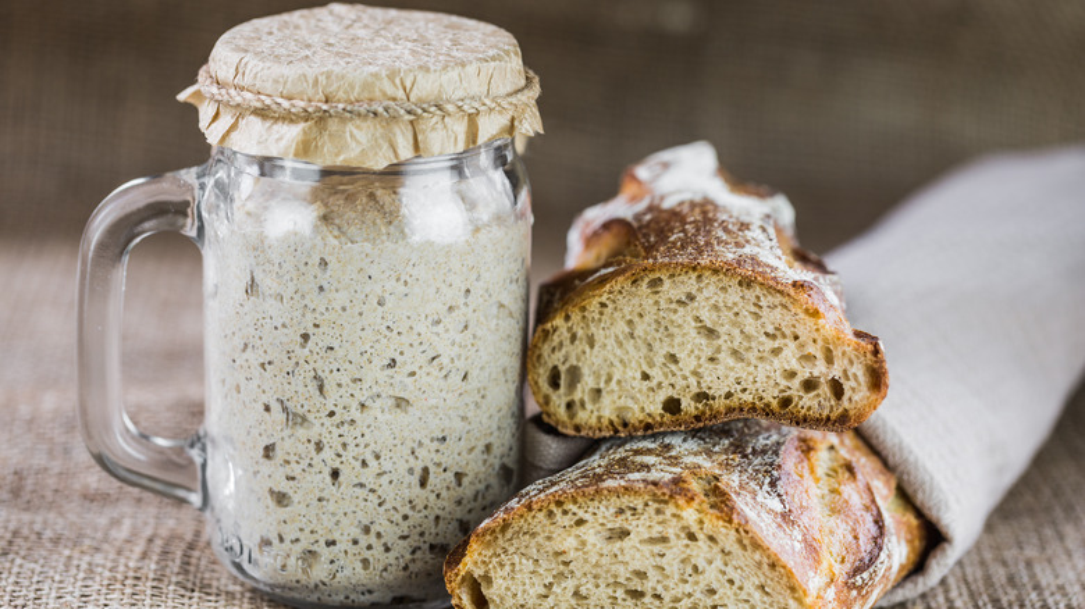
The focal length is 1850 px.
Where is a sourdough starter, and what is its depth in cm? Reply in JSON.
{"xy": [359, 383], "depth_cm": 44.5}
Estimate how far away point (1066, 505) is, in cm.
57.5
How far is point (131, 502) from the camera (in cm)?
54.4
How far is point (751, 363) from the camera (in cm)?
45.6
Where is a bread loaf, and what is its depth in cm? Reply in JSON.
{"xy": [694, 314], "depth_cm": 45.7}
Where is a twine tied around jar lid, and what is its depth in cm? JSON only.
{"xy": [363, 106], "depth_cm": 42.1}
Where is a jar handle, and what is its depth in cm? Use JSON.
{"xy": [105, 334], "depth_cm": 47.9}
